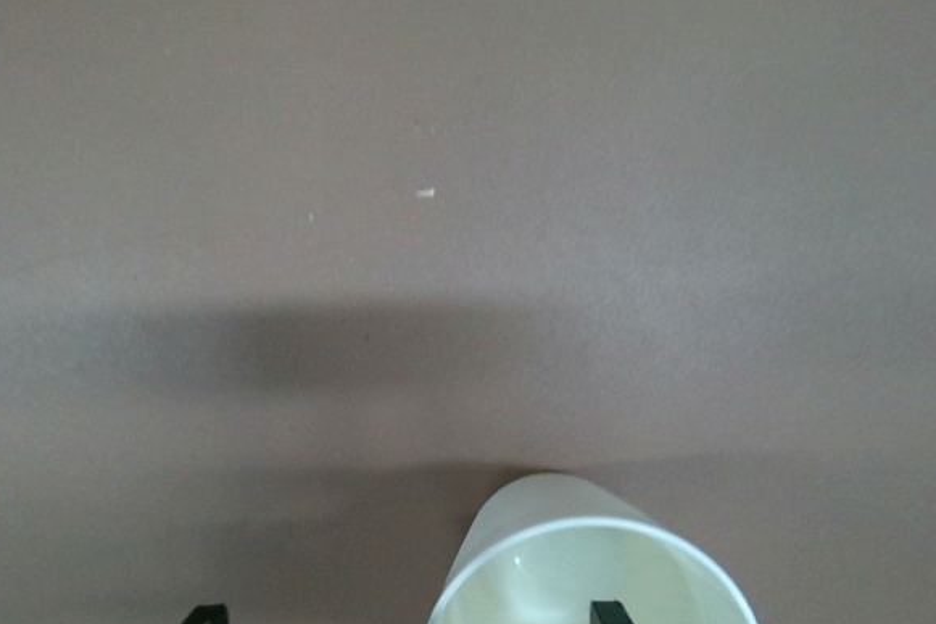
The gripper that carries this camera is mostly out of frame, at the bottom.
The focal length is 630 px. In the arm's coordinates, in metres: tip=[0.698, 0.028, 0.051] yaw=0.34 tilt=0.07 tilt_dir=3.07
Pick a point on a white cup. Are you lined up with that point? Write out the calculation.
White cup: pixel (554, 544)
Spot straight below the gripper: (427, 544)
Offset right in the picture ≈ 0.044 m
Offset up in the picture ≈ 0.001 m
Picture right, in the arm's axes = (cos(yaw), sin(yaw)) = (cos(0.34), sin(0.34)) = (0.943, 0.333)
Picture up, in the arm's axes = (-sin(yaw), cos(yaw)) = (-0.333, 0.943)
Move = offset right × picture right + offset up × picture up = 0.044 × (0.943, 0.333) + 0.001 × (-0.333, 0.943) = (0.041, 0.016) m
Goal = tip + move = (0.698, 0.028) + (0.041, 0.016) = (0.739, 0.044) m
Length of the move = √(0.041² + 0.016²) = 0.044 m
Lined up (within 0.02 m)? 0.044 ≥ 0.02, so no
